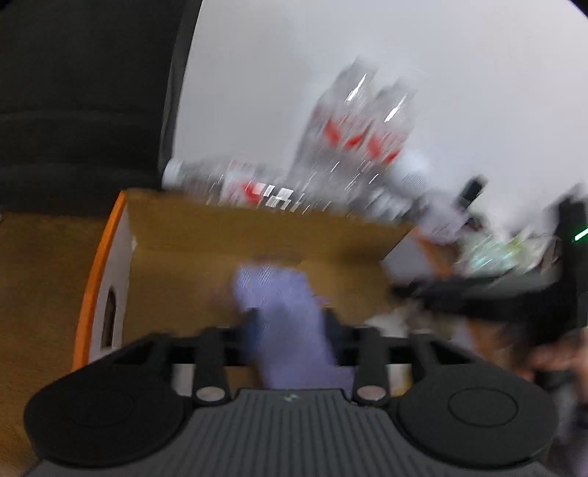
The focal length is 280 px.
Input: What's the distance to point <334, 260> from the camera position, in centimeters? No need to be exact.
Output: roughly 33 centimeters
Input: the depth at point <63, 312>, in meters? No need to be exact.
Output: roughly 0.17 meters
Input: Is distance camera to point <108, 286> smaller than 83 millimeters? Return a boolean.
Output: false
